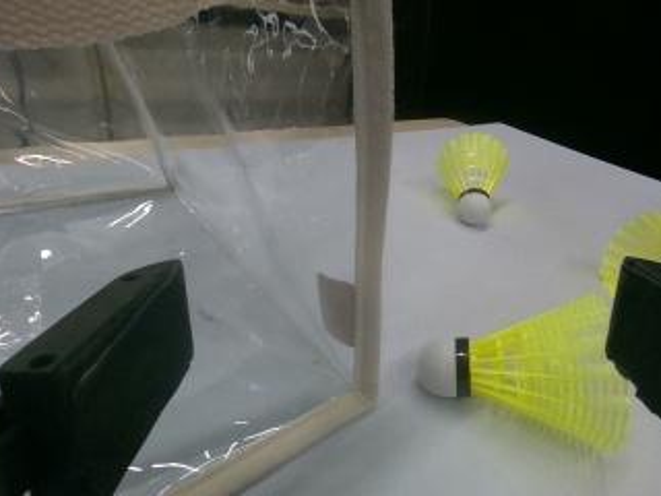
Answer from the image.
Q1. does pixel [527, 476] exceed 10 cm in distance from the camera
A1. Yes

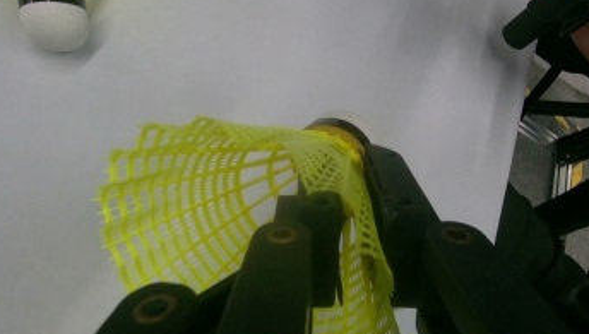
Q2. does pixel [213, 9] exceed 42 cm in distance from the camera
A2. No

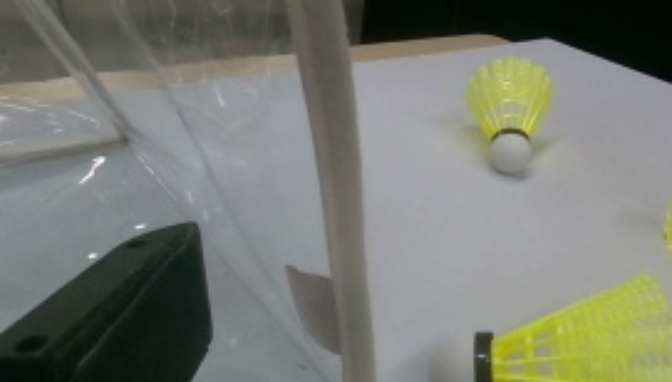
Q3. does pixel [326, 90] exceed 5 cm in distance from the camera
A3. Yes

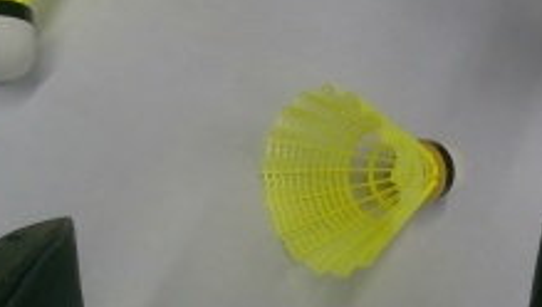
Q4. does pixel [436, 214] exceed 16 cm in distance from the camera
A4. Yes

